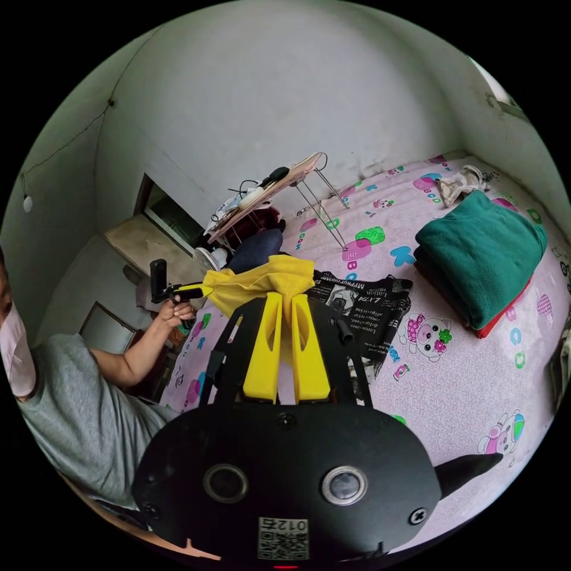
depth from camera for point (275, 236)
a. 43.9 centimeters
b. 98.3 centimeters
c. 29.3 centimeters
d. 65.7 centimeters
d.
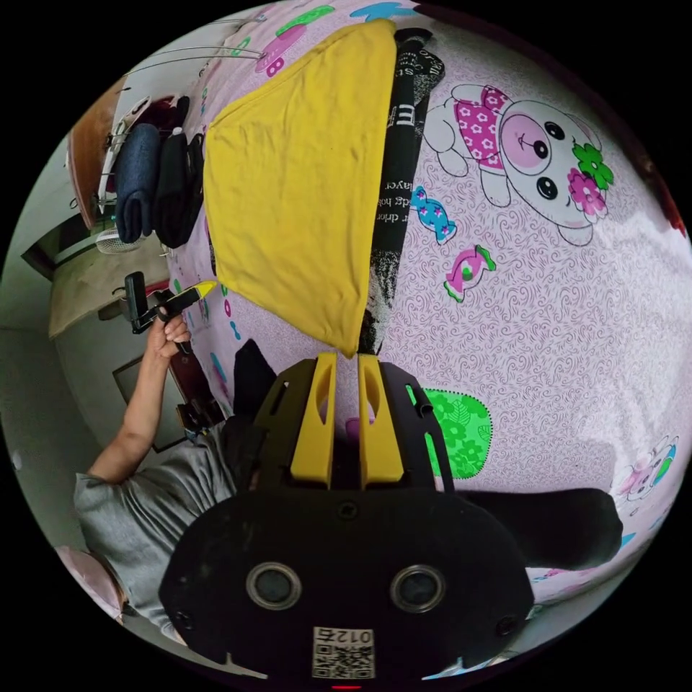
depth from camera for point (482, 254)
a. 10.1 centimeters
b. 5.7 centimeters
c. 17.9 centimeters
a.
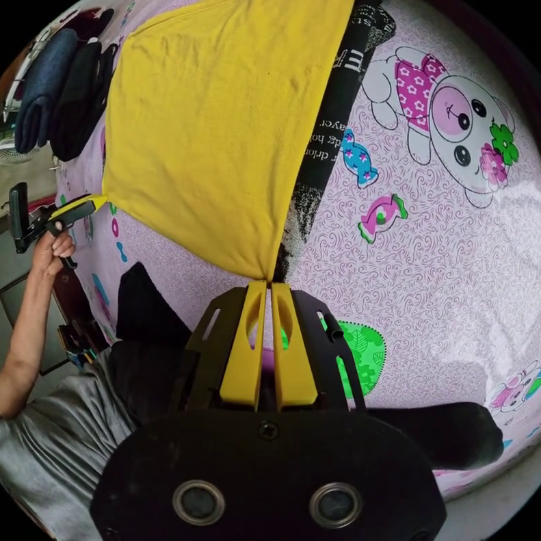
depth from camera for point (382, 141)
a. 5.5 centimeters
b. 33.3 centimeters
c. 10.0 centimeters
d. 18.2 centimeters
c.
